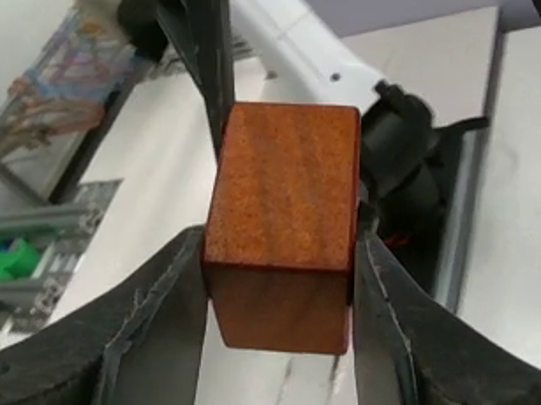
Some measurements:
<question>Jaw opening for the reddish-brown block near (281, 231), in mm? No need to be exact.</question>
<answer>29</answer>
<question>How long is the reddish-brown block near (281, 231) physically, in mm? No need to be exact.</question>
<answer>56</answer>
